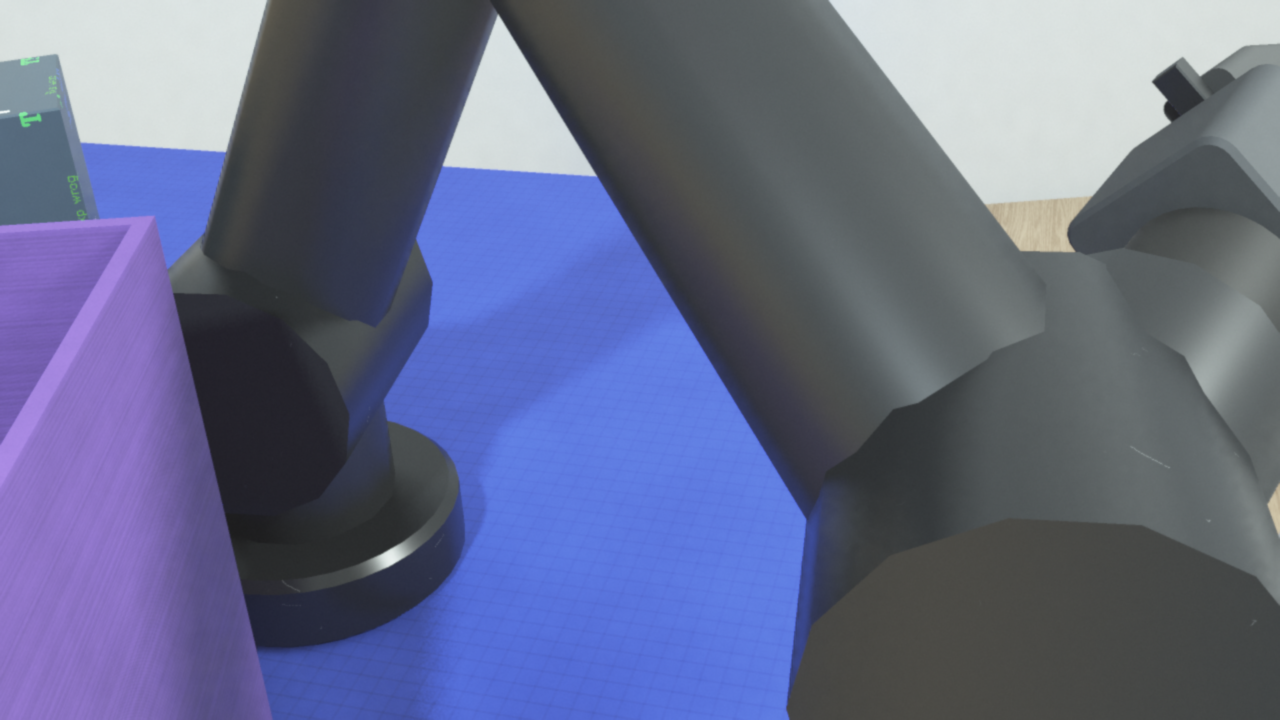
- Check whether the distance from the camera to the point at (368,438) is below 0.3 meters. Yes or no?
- No
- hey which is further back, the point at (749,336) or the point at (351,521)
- Of the point at (749,336) and the point at (351,521), the one sitting further away is the point at (351,521).
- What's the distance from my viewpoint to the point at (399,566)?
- From the viewpoint of this photo, the point at (399,566) is 0.588 meters away.
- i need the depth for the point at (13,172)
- Relative to the camera, the point at (13,172) sits at a depth of 0.545 meters.
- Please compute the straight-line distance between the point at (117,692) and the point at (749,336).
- The 3D distance between the point at (117,692) and the point at (749,336) comes to 0.190 meters.
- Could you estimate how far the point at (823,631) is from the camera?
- The point at (823,631) appears at a camera distance of 0.271 meters.
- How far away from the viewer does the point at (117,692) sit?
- Measured from the camera, the point at (117,692) is 0.370 meters away.
